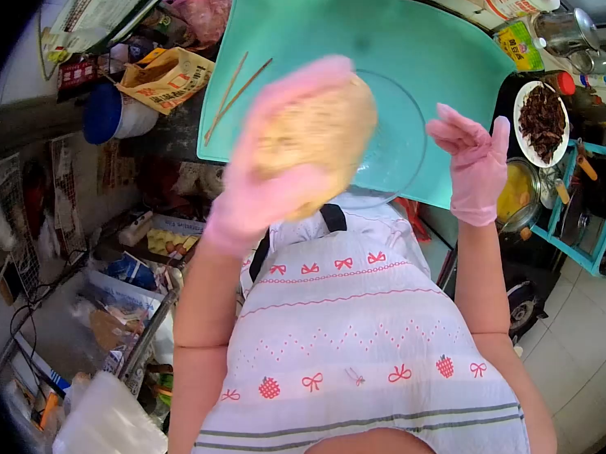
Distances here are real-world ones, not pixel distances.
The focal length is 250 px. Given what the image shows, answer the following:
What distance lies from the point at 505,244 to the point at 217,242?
0.704 meters

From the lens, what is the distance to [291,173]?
0.150 meters

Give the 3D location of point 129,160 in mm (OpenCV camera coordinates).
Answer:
(-805, -299, 916)

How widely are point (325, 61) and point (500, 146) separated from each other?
0.215 m

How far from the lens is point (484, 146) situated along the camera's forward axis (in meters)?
0.229

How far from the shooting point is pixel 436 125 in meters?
0.252

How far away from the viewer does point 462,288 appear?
0.962 ft

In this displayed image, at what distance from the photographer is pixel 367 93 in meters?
0.151

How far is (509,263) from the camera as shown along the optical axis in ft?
1.881

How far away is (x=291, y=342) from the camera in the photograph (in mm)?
199

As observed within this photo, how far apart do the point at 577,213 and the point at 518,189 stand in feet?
0.819

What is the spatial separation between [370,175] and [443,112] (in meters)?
0.290

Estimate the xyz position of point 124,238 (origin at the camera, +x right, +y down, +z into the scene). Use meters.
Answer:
(-0.654, 0.035, 0.738)

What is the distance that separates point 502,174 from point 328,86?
0.721 ft

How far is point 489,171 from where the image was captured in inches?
8.38

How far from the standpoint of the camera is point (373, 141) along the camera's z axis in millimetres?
522

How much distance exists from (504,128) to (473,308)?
0.240m

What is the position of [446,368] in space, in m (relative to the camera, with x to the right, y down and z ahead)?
(0.109, 0.114, 0.152)
